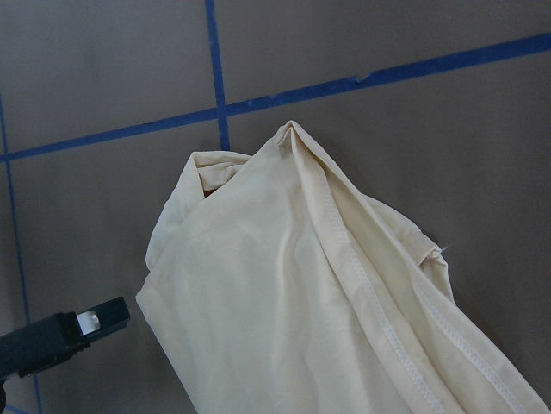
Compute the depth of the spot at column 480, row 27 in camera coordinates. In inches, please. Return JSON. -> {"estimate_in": 9.5}
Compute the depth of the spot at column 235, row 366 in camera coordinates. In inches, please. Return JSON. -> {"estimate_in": 13.8}
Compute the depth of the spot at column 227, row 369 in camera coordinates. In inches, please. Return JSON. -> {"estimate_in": 13.9}
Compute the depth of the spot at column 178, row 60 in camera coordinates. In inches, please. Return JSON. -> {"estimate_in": 14.8}
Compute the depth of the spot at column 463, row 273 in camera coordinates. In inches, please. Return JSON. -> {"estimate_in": 10.3}
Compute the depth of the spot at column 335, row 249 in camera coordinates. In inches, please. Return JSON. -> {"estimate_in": 11.6}
